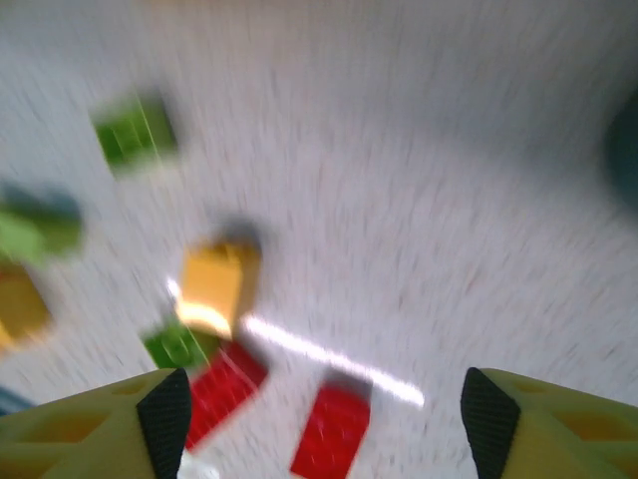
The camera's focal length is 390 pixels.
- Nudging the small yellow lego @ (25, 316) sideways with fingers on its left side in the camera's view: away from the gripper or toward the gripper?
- Toward the gripper.
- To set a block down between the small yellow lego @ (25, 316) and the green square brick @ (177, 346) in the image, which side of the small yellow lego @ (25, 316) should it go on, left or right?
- Right.
